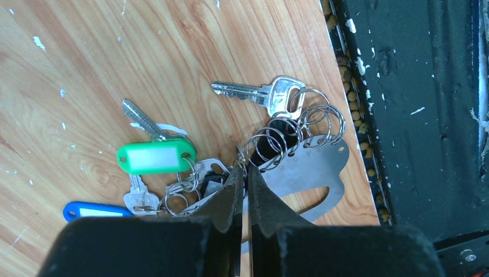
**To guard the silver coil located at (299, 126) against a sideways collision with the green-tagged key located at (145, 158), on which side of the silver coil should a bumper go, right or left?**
Left.

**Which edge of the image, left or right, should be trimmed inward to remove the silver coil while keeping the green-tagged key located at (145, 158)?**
Right.

